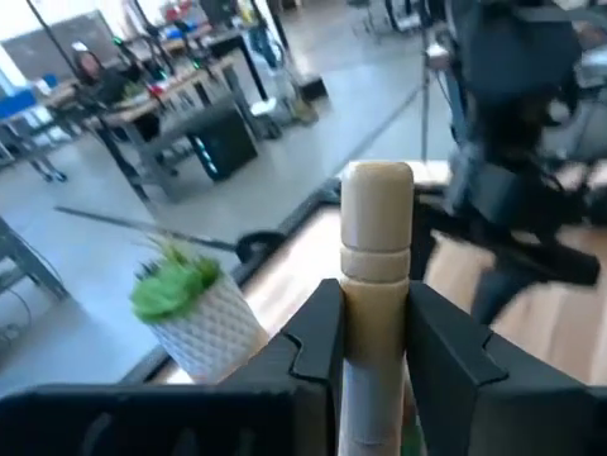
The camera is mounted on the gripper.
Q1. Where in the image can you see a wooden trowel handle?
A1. (374, 259)

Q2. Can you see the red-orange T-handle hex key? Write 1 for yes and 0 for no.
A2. 0

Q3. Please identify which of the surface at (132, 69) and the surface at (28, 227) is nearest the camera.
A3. surface at (132, 69)

